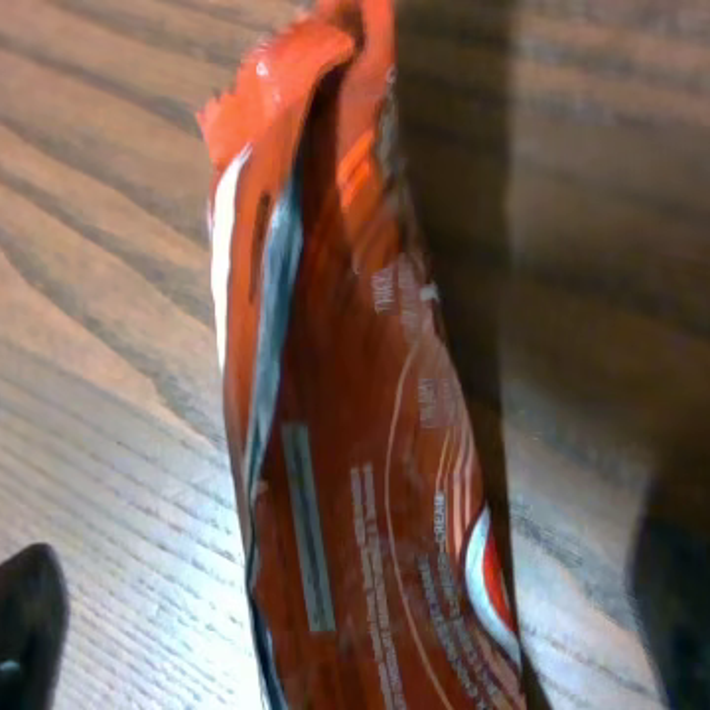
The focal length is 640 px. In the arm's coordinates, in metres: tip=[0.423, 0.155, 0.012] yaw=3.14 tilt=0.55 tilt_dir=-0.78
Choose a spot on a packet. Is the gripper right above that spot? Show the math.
Packet: pixel (377, 590)
Going straight down, the gripper lands at: (328, 587)
Offset right in the image ≈ 0.006 m
Offset up in the image ≈ -0.001 m
Image right, in the arm's axes = (cos(yaw), sin(yaw)) = (cos(3.14), sin(3.14)) = (-1.000, 0.002)
Image up, in the arm's axes = (-sin(yaw), cos(yaw)) = (-0.002, -1.000)
Move = offset right · image right + offset up · image up = 0.006 · (-1.000, 0.002) + (-0.001) · (-0.002, -1.000) = (-0.006, 0.001) m
New position = tip + move = (0.423, 0.155) + (-0.006, 0.001) = (0.417, 0.156) m
Length of the move = √((-0.006)² + 0.001²) = 0.006 m
Lined up (within 0.02 m)? 0.006 < 0.02, so yes
